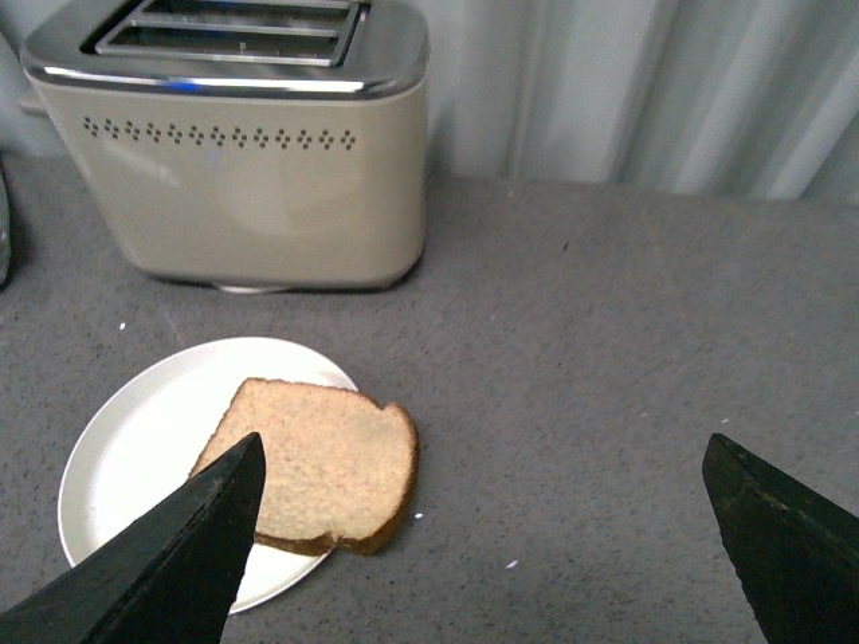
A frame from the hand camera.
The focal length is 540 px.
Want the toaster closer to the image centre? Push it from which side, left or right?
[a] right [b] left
[b] left
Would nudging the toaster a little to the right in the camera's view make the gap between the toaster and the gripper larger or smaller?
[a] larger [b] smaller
[b] smaller
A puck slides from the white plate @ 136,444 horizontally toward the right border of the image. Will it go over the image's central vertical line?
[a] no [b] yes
[b] yes
